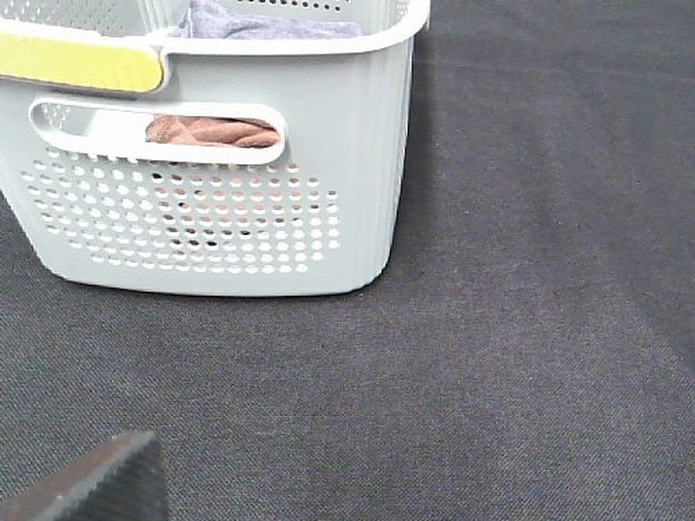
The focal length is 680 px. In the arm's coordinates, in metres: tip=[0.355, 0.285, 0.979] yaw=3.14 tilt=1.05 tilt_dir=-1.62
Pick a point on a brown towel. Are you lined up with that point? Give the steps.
Brown towel: at (214, 133)
Spot straight below the gripper: below the image
Error right in the image ≈ -0.116 m
Error up in the image ≈ 0.277 m
Image right, in the arm's axes = (cos(yaw), sin(yaw)) = (cos(3.14), sin(3.14)) = (-1.000, 0.002)
Image up, in the arm's axes = (-sin(yaw), cos(yaw)) = (-0.002, -1.000)
Move = error right * image right + error up * image up = -0.116 * (-1.000, 0.002) + 0.277 * (-0.002, -1.000) = (0.115, -0.277) m
New position = tip + move = (0.355, 0.285) + (0.115, -0.277) = (0.470, 0.008) m
Length of the move = sqrt(0.115^2 + (-0.277)^2) = 0.300 m
Lined up (within 0.02 m)? 0.300 >= 0.02, so no
